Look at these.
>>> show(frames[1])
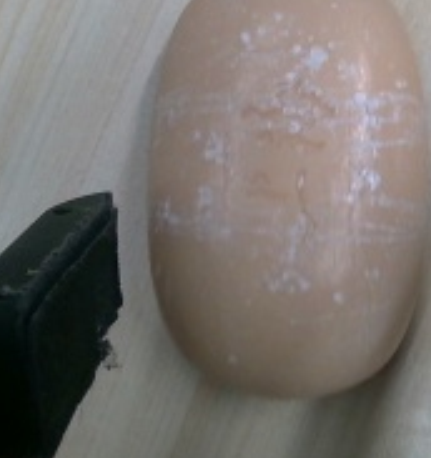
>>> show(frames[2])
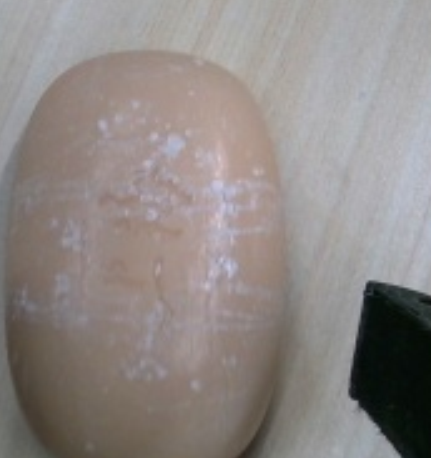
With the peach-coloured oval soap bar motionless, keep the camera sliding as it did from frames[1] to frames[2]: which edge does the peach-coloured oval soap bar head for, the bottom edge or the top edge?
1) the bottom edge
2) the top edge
1

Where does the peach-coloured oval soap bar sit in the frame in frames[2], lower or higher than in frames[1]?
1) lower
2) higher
1

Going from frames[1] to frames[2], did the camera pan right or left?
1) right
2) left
1

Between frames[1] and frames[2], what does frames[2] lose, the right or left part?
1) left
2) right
1

